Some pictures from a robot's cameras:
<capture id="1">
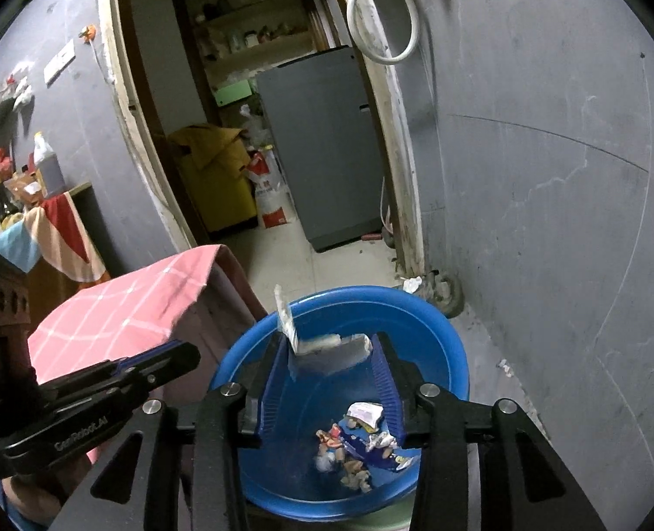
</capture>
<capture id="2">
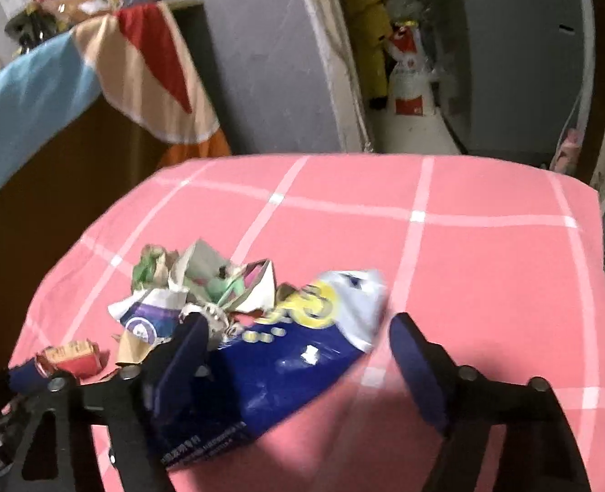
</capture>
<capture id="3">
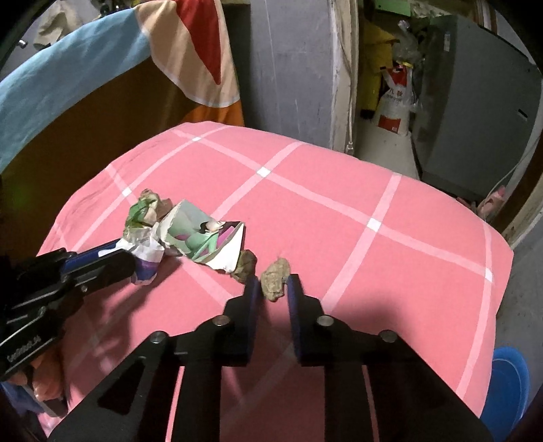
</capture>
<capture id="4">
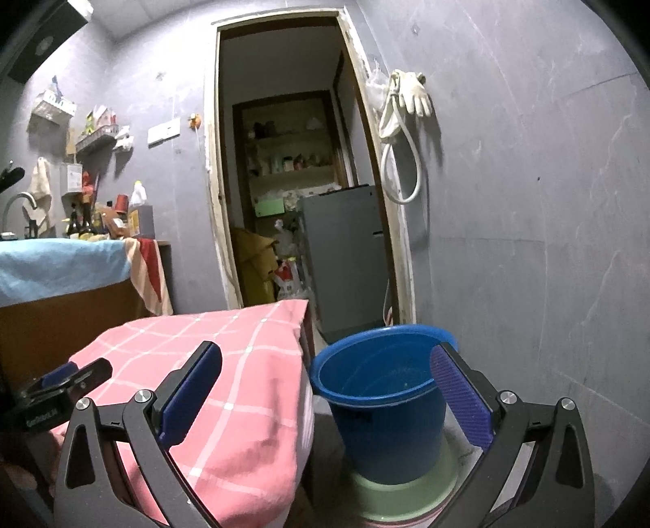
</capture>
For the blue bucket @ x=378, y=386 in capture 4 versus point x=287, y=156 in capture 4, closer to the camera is the blue bucket @ x=378, y=386 in capture 4.
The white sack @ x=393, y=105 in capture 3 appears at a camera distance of 0.98 m.
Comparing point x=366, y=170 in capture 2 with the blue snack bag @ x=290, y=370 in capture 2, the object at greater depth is point x=366, y=170 in capture 2.
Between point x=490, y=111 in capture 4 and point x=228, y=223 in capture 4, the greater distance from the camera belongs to point x=228, y=223 in capture 4.
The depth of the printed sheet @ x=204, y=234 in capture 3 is 0.15 m.
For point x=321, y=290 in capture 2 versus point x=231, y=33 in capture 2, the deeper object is point x=231, y=33 in capture 2.
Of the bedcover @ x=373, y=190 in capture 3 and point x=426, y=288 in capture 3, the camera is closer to point x=426, y=288 in capture 3.
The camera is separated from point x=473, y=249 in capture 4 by 0.69 m.
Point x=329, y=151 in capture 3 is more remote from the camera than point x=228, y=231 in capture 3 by 0.05 m.
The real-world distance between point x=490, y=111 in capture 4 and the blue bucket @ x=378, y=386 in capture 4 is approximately 0.76 m.
